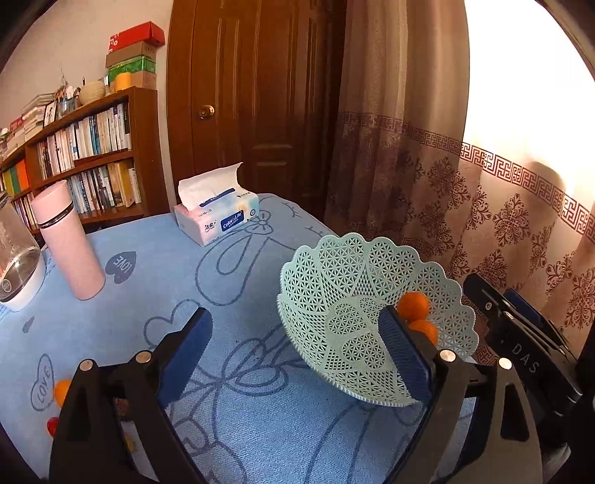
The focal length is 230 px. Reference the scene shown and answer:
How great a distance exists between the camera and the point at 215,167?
3.366 ft

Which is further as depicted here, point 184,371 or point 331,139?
point 331,139

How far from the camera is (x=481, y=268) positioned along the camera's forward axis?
46.8cm

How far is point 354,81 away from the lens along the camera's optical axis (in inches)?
26.38

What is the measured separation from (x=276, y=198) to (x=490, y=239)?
547 mm

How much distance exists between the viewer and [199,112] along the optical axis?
2.832 feet

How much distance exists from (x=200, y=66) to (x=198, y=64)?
0.02 metres

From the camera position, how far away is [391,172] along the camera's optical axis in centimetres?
69.4

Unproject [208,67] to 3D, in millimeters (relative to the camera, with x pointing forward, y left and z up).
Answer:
(747, 396, 805)

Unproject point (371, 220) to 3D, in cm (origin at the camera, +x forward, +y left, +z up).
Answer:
(81.0, -28.1, 9.3)

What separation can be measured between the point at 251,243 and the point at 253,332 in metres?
0.16

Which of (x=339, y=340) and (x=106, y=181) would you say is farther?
(x=106, y=181)

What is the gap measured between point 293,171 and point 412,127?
24.80 inches

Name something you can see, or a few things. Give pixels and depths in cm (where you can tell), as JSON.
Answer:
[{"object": "pink bottle", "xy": [69, 242]}, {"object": "bookshelf", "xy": [93, 149]}, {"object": "basket", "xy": [346, 283], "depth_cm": 27.9}, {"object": "door", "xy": [257, 93], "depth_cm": 87.2}, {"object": "tissue pack", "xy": [218, 216], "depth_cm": 34.1}, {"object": "oranges", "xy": [414, 302], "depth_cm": 22.1}]

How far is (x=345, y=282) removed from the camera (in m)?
0.28

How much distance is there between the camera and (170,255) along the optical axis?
317mm

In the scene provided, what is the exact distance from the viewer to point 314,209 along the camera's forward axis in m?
1.25

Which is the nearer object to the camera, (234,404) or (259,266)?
(234,404)
